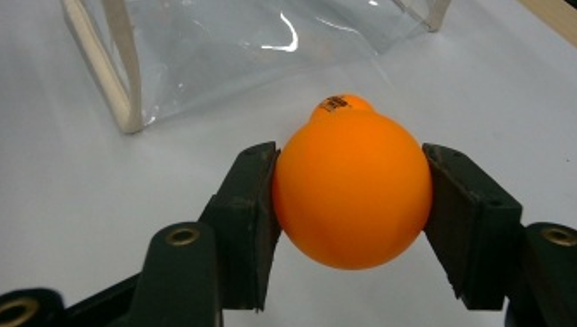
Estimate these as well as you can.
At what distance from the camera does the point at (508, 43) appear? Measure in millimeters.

288

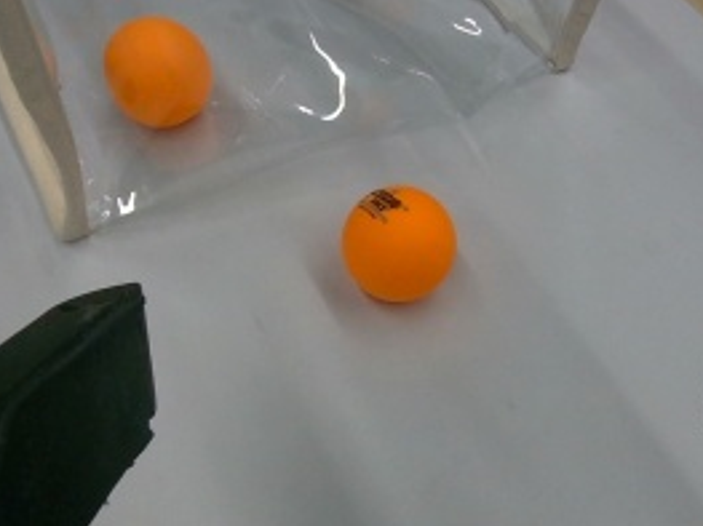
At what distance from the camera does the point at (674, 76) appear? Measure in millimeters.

290

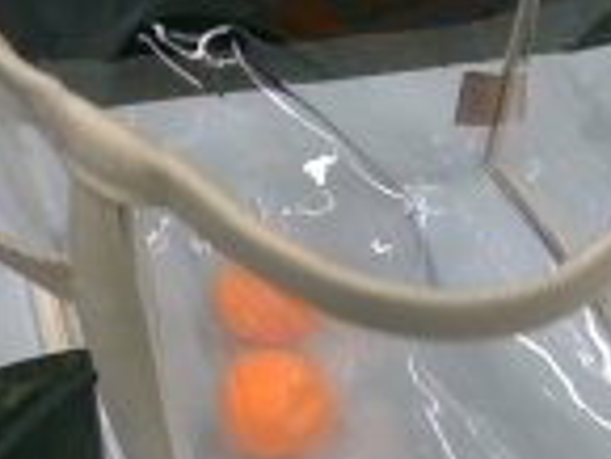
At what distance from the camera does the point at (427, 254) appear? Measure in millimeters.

412

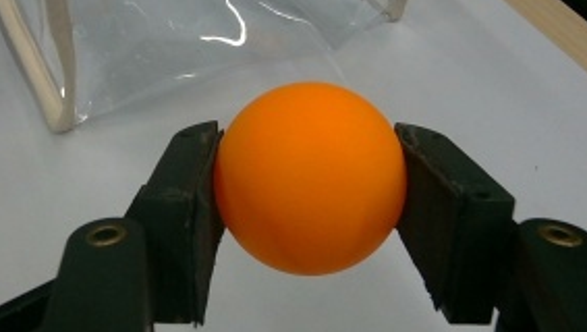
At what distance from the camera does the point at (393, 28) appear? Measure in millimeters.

317

